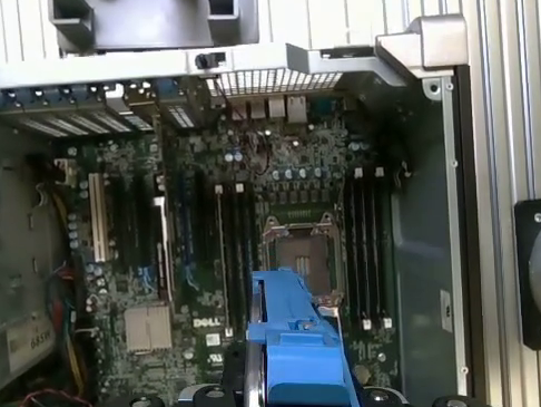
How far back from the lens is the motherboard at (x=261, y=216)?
44.2 cm.
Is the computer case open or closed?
It is open, with its insides exposed.
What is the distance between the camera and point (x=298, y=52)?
30.4 cm.
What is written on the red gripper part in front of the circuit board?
The gripper part there is blue, not red, and no writing can be made out on it.
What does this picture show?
A blue gripper part is held over an opened computer case, with a circuit board, slots and wires visible inside.
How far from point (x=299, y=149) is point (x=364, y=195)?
7.9 cm.
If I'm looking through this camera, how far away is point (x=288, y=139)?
44.4 cm.
